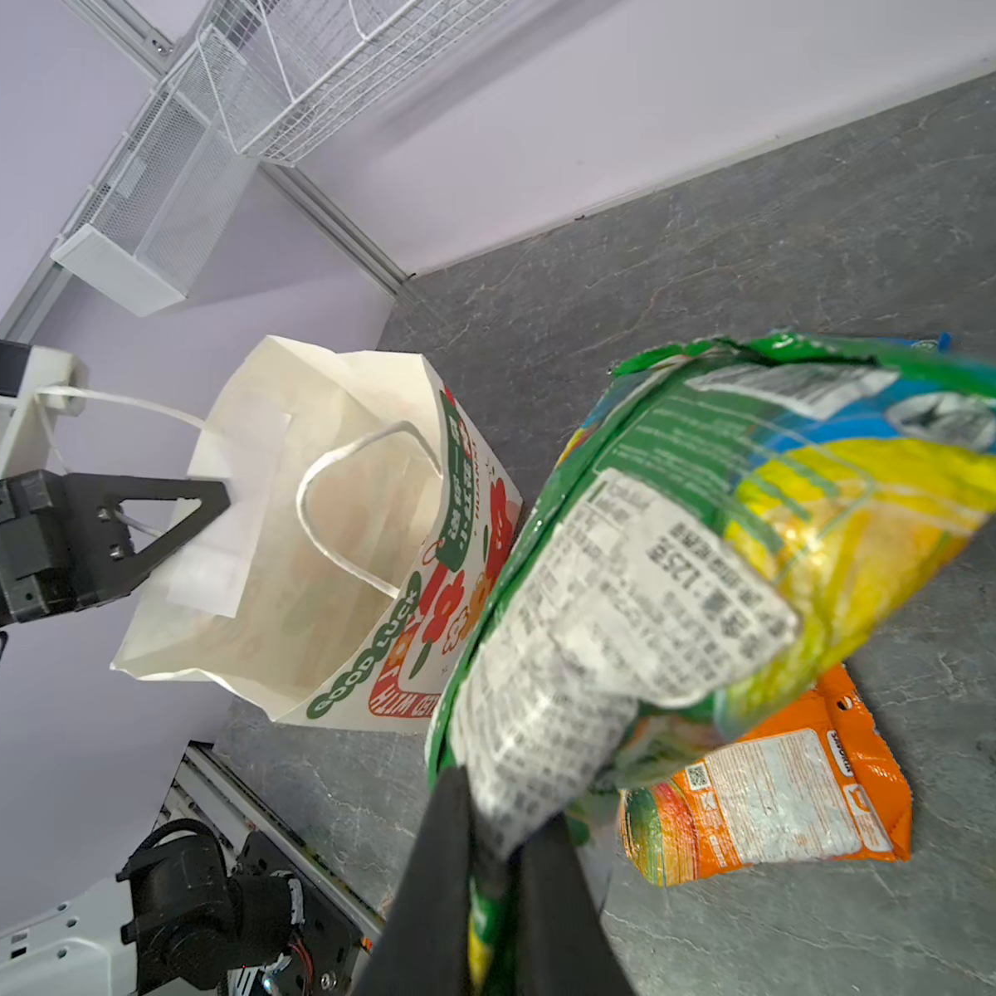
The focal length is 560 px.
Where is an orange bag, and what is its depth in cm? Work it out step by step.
Location: (803, 793)
Endpoints: (658, 884), (891, 752)
Apparent span = √((891 - 658)² + (884 - 752)²) = 268 px
Real span ≈ 14.3 cm
Depth = focal length × real span / apparent span = 560 × 14.3 / 268 = 29.9 cm
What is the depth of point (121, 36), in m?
0.672
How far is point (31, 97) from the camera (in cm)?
62.2
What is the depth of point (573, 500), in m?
0.090
